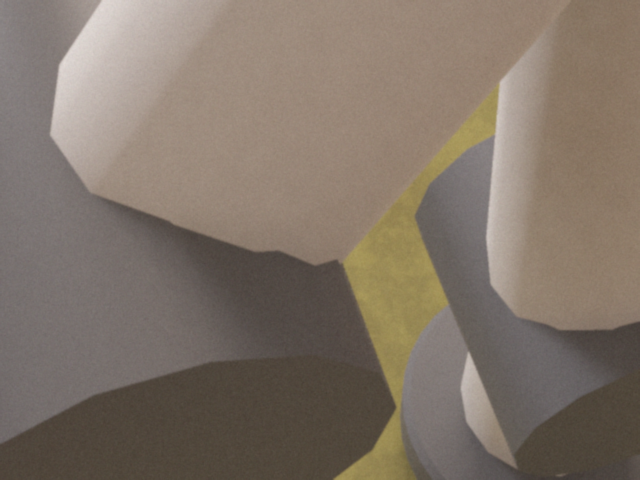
**Question:** Depth of point (397, 217) from the viewer? (in inches)
**Answer:** 28.3 inches.

**Question:** How far is point (447, 446) from where the picture was taken? (in inches)
**Answer:** 24.0 inches.

**Question:** is point (183, 169) behind point (335, 433) depth-wise
**Answer:** No.

**Question:** Report the depth value at point (431, 305). (in inches)
**Answer:** 27.2 inches.

**Question:** What is the true 3D distance from point (431, 305) to point (397, 217)? (in inches)
**Answer:** 2.4 inches.

**Question:** Distance from camera to point (626, 443): does it exceed 9 inches?
**Answer:** Yes.

